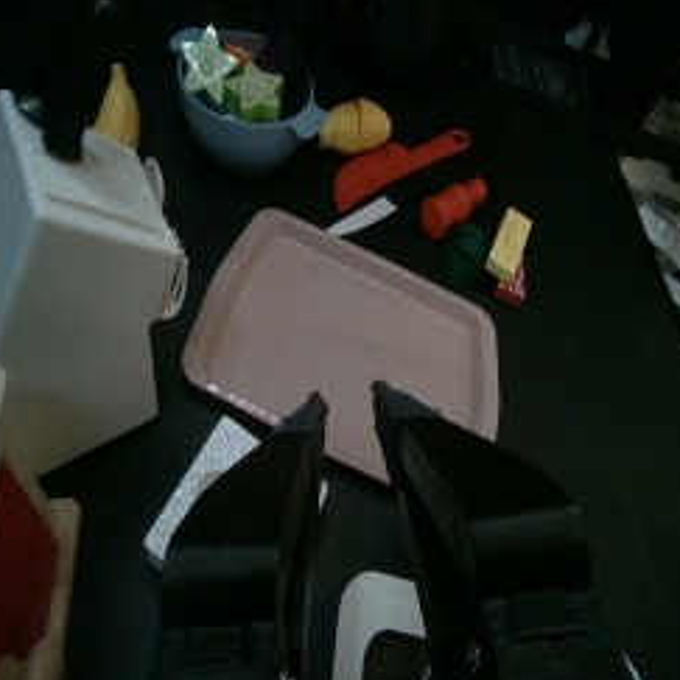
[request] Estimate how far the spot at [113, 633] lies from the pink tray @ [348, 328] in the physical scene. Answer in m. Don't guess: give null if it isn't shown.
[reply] It's about 0.216 metres.
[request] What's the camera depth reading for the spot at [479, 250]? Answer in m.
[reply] Around 0.404 metres.
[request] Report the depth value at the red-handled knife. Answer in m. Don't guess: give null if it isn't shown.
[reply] The red-handled knife sits about 0.465 metres away.
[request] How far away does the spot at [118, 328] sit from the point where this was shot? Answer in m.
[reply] Its depth is about 0.225 metres.
